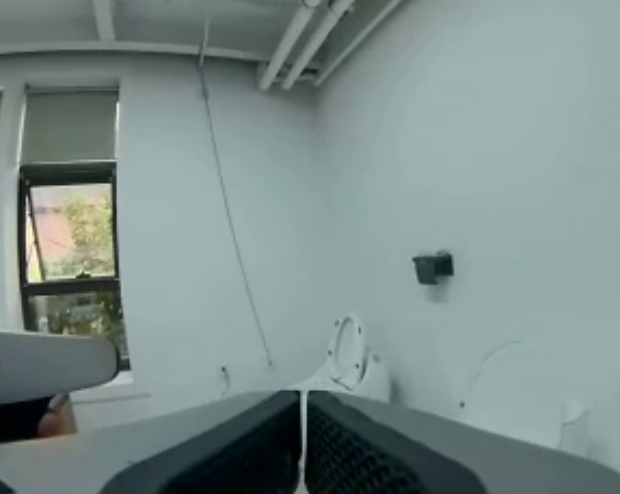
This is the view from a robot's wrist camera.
Operator: Determine whether point column 536, row 262 or point column 273, row 231 is closer to the camera. Answer in a sentence.
Robot: Between point column 536, row 262 and point column 273, row 231, the one that comes first in depth is point column 536, row 262.
Operator: Find the distance between point column 480, row 337 and the camera. (in meters) Answer in a sentence.
Robot: By my estimate, point column 480, row 337 is 1.34 metres from the camera.
Operator: Range to point column 340, row 33 in meters? Answer in a sentence.
Robot: The range from the camera to point column 340, row 33 is 2.17 metres.
Operator: How far off is point column 480, row 337 from point column 156, row 119 in meters? Answer in a sentence.
Robot: In the real scene, point column 156, row 119 and point column 480, row 337 are separated by 2.40 metres, point to point.
Operator: what is distance of point column 156, row 119 to the camera
(in meters) Answer in a sentence.
Robot: The distance between the camera and point column 156, row 119 comes out to 2.11 metres.
Operator: From where the camera stands, is point column 400, row 91 or point column 299, row 147 closer? Answer in a sentence.
Robot: Between point column 400, row 91 and point column 299, row 147, the one that comes first in depth is point column 400, row 91.
